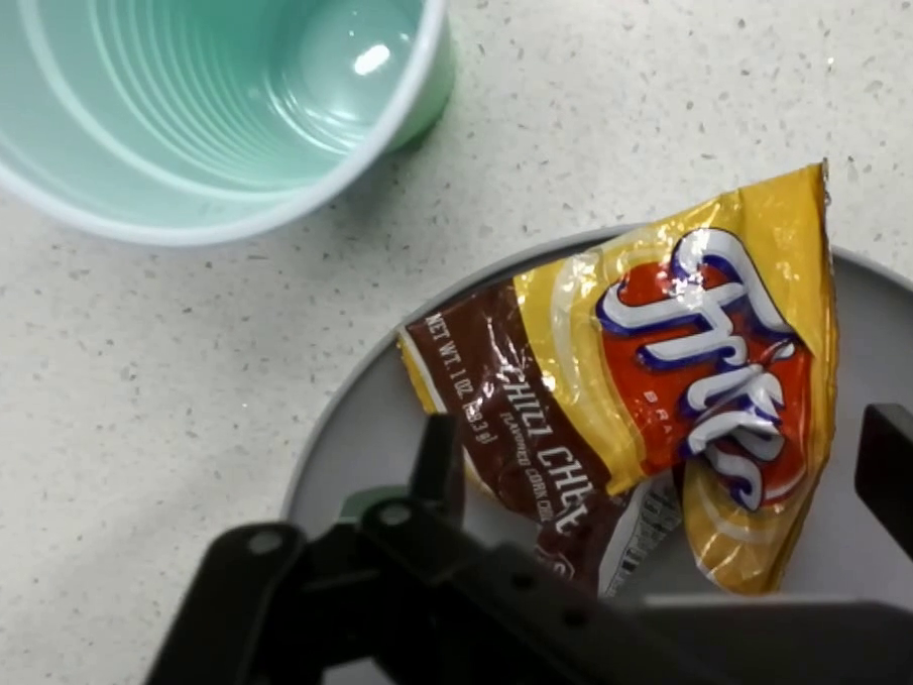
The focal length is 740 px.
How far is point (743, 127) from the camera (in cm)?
22.2
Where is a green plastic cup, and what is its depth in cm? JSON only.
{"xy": [178, 119], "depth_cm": 17.0}
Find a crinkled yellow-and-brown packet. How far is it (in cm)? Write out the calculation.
Pixel: (635, 361)
Edge pixels: (487, 491), (836, 357)
Apparent size = sqrt((836 - 487)^2 + (491 - 357)^2) = 374 px
Real size: about 10.9 cm
Distance = focal length * real size / apparent size = 740 * 10.9 / 374 = 21.6 cm
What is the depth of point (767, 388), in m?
0.178
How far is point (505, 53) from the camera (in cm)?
22.1
